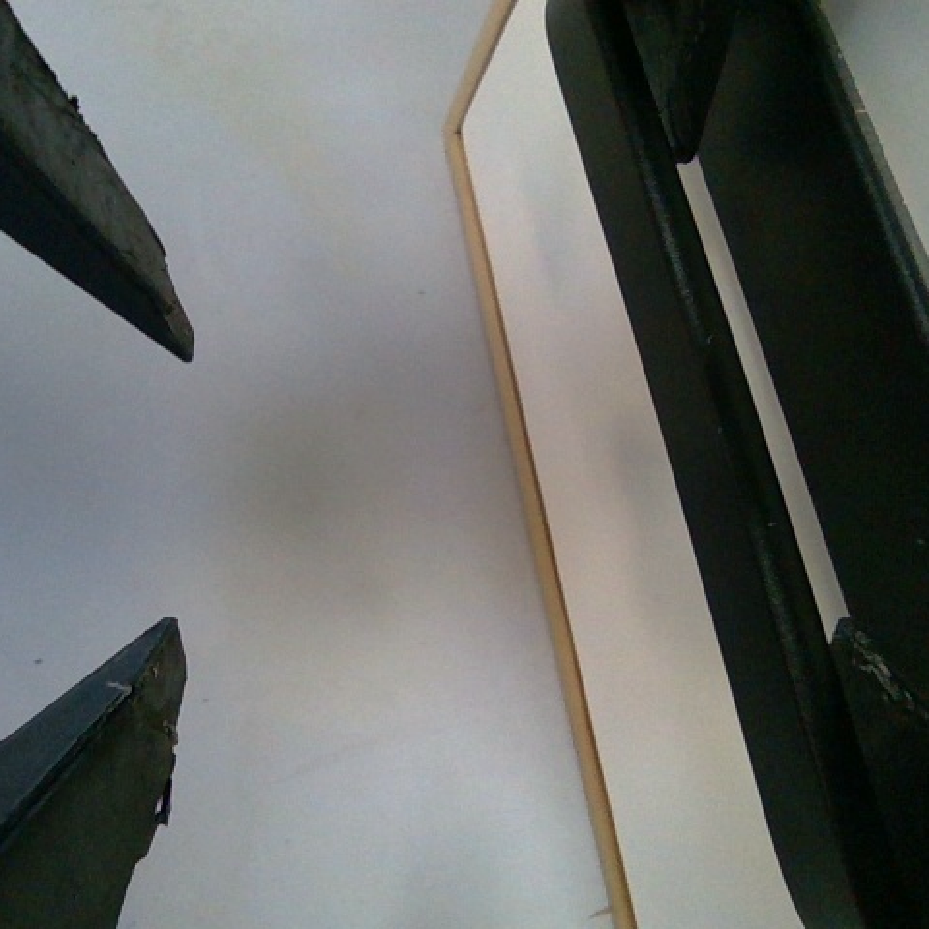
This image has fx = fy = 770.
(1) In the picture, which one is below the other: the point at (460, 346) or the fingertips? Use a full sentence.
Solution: In the picture, the fingertips are below the point at (460, 346).
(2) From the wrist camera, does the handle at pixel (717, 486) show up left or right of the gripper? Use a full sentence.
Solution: To center on the handle at pixel (717, 486), the arm must translate right.
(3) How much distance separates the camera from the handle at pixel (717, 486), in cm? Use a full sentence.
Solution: The camera's distance to the handle at pixel (717, 486) comes out to 9.9 cm.
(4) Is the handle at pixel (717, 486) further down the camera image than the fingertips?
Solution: No.
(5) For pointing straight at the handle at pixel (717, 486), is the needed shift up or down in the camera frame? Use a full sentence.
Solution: Judging by the wrist camera, the tool tip reaches alignment with the handle at pixel (717, 486) by moving up.
